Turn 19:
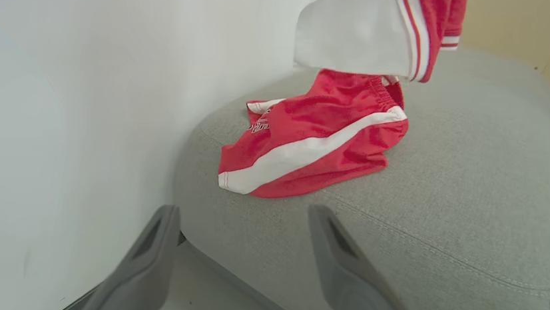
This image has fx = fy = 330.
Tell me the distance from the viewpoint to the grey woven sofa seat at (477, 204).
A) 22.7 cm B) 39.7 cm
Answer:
B) 39.7 cm
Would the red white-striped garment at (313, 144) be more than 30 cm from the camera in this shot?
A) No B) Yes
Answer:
B) Yes
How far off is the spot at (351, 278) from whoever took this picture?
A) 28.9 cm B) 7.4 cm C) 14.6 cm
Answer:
B) 7.4 cm
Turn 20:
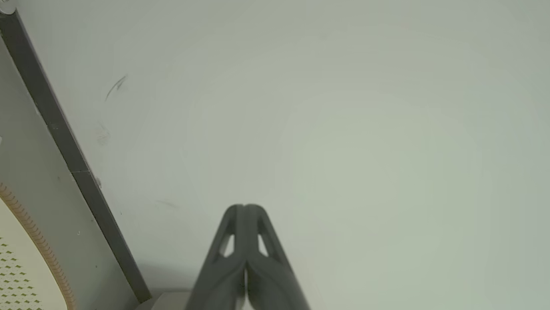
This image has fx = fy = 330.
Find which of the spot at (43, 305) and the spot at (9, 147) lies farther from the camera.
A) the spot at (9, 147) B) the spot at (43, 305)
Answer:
A) the spot at (9, 147)
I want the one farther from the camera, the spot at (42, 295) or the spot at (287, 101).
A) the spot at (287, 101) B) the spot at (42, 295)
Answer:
A) the spot at (287, 101)
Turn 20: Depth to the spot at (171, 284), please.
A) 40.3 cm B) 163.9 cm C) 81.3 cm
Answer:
C) 81.3 cm
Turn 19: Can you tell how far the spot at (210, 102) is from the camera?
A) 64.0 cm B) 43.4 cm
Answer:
A) 64.0 cm
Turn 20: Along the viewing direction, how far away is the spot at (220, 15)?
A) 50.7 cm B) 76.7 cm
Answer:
A) 50.7 cm
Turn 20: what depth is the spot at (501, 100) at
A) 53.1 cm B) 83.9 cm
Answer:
A) 53.1 cm
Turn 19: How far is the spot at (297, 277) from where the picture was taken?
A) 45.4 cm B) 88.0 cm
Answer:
A) 45.4 cm
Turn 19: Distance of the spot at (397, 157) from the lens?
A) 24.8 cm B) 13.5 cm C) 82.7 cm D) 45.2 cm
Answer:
D) 45.2 cm
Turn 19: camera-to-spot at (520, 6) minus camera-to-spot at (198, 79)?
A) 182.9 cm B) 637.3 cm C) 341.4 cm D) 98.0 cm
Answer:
D) 98.0 cm
